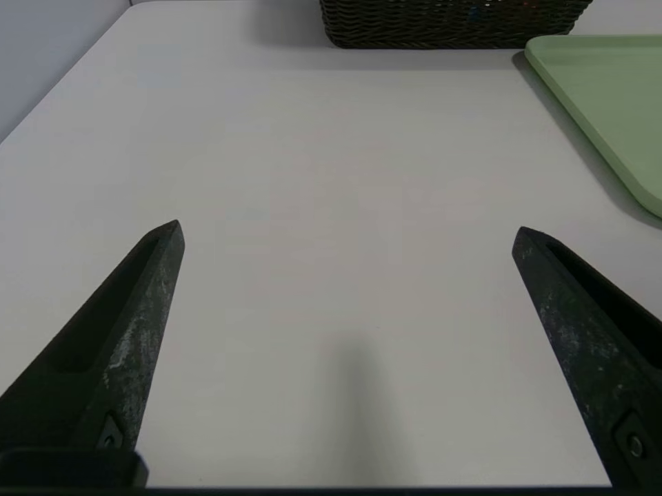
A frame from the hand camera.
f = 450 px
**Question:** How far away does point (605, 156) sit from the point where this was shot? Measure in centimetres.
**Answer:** 29.8 cm

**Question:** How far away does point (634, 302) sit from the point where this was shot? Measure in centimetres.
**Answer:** 9.1 cm

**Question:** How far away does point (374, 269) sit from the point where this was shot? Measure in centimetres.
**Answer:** 23.3 cm

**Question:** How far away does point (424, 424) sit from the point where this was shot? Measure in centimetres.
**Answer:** 17.6 cm

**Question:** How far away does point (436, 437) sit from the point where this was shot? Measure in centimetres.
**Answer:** 17.2 cm

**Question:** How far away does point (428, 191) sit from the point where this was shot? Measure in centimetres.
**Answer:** 28.0 cm

